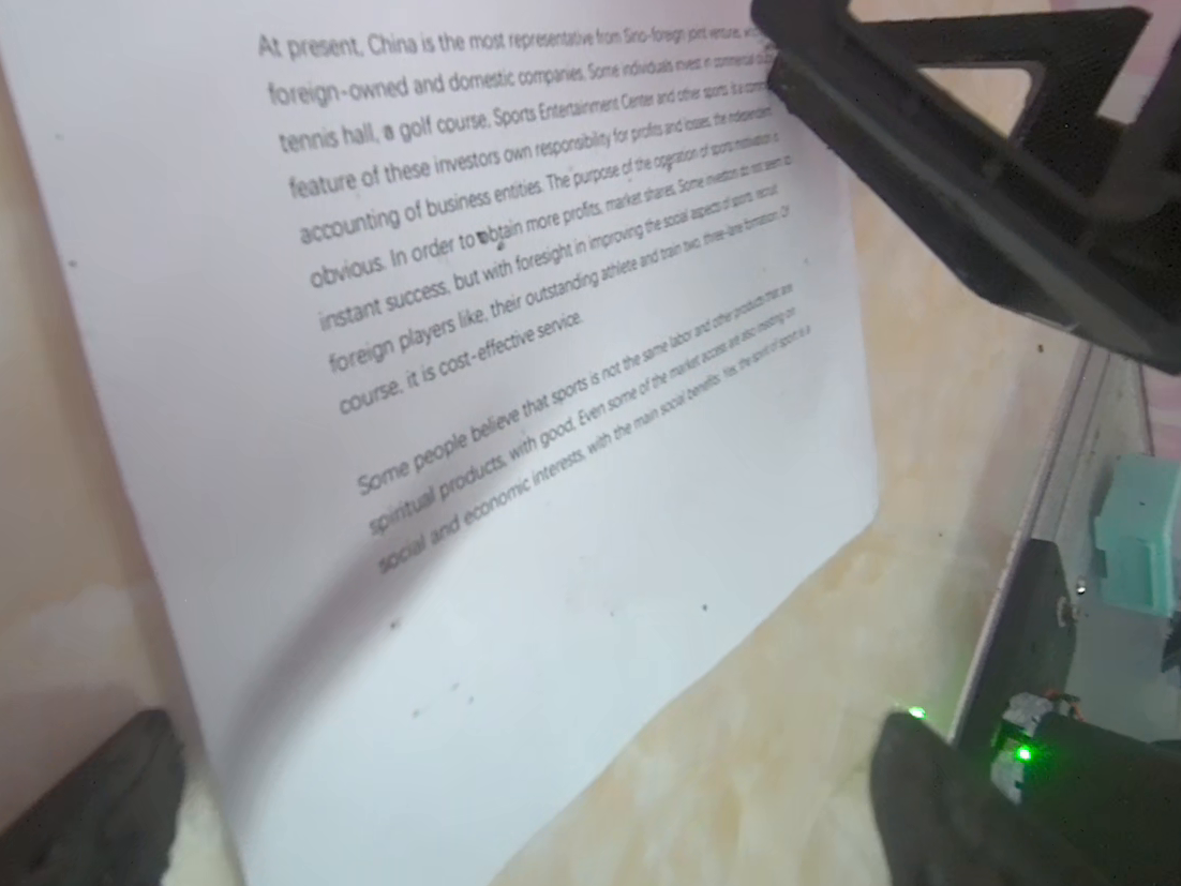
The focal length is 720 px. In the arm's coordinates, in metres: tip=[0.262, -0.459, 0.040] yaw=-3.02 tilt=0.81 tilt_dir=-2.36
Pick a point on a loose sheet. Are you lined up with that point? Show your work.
Loose sheet: at (462, 534)
Going straight down, the gripper lands at: (386, 663)
Offset right in the image ≈ 0.015 m
Offset up in the image ≈ 0.017 m
Image right, in the arm's axes = (cos(yaw), sin(yaw)) = (cos(-3.02), sin(-3.02)) = (-0.993, -0.121)
Image up, in the arm's axes = (-sin(yaw), cos(yaw)) = (0.121, -0.993)
Move = offset right × image right + offset up × image up = 0.015 × (-0.993, -0.121) + 0.017 × (0.121, -0.993) = (-0.013, -0.019) m
Target = tip + move = (0.262, -0.459) + (-0.013, -0.019) = (0.249, -0.478) m
Distance to move = √((-0.013)² + (-0.019)²) = 0.023 m
Lined up (within 0.02 m)? 0.023 ≥ 0.02, so no
